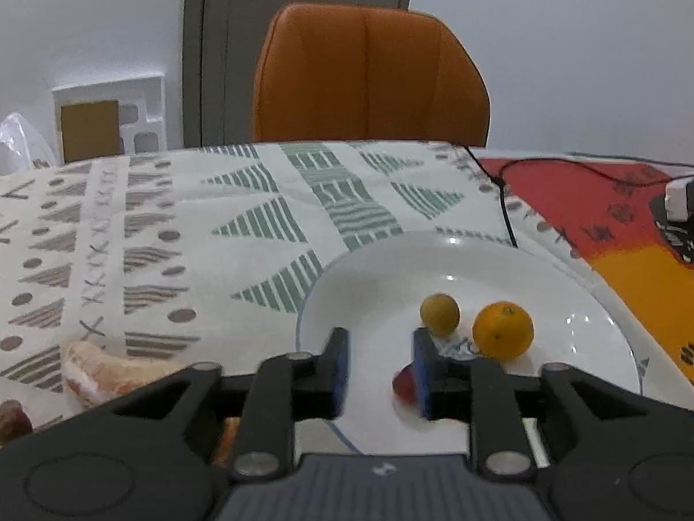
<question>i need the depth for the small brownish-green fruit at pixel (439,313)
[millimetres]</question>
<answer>265mm</answer>
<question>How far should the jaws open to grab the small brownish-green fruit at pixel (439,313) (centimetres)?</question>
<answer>2.5cm</answer>
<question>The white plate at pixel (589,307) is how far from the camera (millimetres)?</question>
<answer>272mm</answer>
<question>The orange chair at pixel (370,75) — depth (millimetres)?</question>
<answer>768mm</answer>
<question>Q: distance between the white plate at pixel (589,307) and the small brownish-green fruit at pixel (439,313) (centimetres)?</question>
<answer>10.9cm</answer>
